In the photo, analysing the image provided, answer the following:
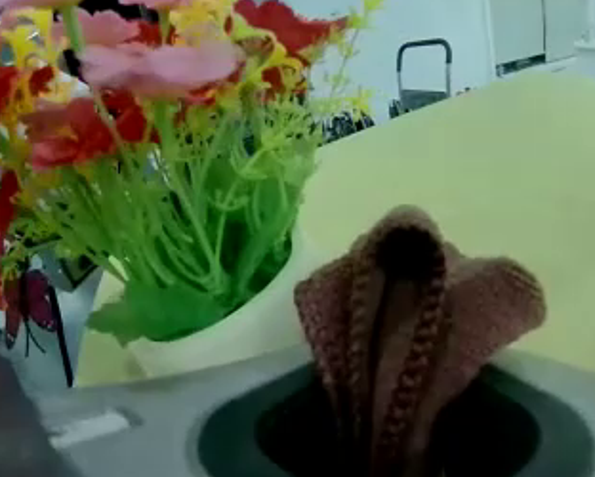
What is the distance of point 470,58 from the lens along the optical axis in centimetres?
246.0

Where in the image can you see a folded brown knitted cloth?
(409, 313)

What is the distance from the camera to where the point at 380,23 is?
6.909 feet

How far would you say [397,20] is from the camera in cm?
210.9

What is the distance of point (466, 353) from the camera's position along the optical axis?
80 mm

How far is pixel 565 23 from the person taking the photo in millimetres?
2609

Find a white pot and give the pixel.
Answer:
[231,338]

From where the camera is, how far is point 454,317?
8.1 centimetres

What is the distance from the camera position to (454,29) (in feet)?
7.390

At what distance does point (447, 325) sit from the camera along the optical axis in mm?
82
